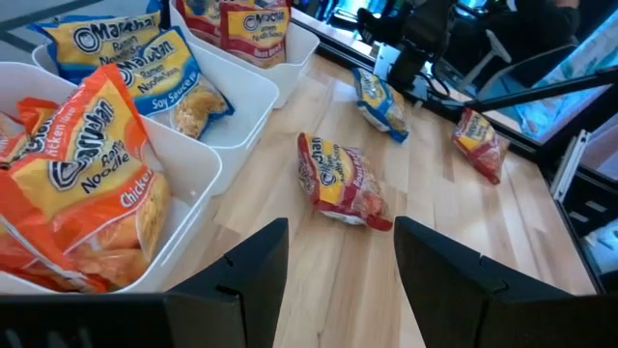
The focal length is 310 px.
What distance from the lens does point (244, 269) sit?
6.8 centimetres

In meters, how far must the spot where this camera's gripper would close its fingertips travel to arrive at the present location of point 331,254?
0.238

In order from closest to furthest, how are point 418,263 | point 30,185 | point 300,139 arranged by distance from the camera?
point 418,263
point 30,185
point 300,139

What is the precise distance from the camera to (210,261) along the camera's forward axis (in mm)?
284

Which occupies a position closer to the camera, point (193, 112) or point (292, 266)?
point (292, 266)

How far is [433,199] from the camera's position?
1.551 feet

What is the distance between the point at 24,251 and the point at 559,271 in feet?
2.033

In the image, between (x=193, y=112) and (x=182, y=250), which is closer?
(x=182, y=250)

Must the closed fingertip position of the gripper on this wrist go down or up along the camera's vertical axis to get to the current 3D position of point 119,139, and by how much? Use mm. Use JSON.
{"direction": "up", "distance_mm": 46}

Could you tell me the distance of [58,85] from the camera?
0.843 ft

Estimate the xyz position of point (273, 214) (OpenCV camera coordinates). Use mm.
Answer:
(-43, 41, 347)

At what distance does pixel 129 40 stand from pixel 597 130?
0.825 metres

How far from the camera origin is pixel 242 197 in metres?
0.348

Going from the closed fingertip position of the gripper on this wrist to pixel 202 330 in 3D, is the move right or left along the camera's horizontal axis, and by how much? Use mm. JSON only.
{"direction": "left", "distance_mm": 25}

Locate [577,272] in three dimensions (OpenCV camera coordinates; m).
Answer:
(0.416, 0.149, 0.484)

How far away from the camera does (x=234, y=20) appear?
416 mm

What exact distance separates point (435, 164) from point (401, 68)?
227 millimetres

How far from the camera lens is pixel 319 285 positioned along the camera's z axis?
1.011ft

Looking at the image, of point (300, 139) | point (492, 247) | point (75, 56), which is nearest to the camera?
point (75, 56)

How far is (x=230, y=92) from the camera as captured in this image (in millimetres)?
386

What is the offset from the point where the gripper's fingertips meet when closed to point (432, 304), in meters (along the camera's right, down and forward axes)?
(0.020, 0.014, -0.030)

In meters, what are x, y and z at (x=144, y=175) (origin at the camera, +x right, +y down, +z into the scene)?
(-0.125, -0.001, 0.231)

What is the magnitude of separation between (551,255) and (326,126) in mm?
410

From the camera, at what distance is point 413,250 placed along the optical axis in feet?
0.292

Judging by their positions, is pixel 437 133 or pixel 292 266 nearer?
pixel 292 266

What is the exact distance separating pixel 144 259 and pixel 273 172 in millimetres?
201

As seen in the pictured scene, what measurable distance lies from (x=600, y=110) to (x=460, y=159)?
0.987ft
